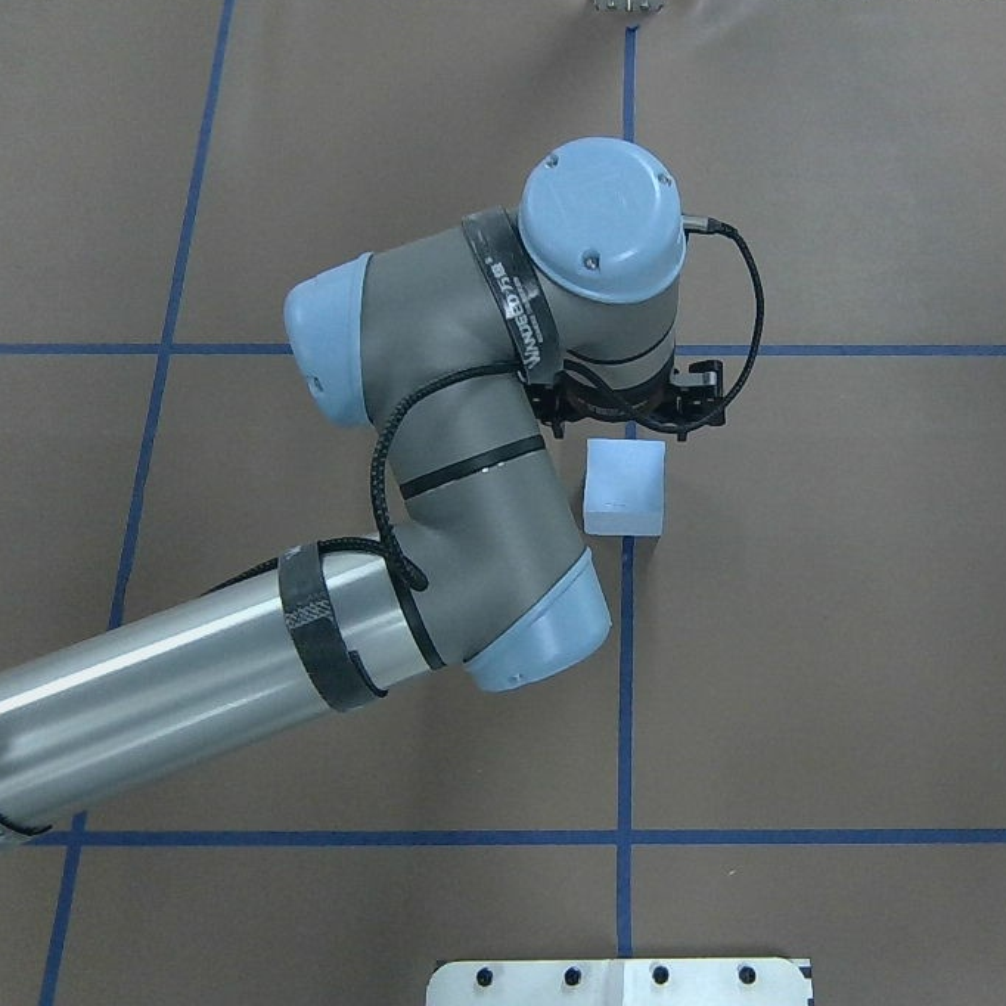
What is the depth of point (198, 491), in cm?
85.0
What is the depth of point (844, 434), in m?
0.875
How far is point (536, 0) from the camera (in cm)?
103.0
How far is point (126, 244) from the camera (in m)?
0.932
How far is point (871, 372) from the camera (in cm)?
89.3
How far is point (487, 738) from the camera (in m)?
0.785
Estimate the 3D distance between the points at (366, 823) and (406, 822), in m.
0.029
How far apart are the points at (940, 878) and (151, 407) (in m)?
0.735
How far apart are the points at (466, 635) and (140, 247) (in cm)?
64.5
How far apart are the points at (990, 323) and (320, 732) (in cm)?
65.6
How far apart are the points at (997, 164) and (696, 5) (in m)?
0.335
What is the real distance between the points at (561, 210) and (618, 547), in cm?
41.0
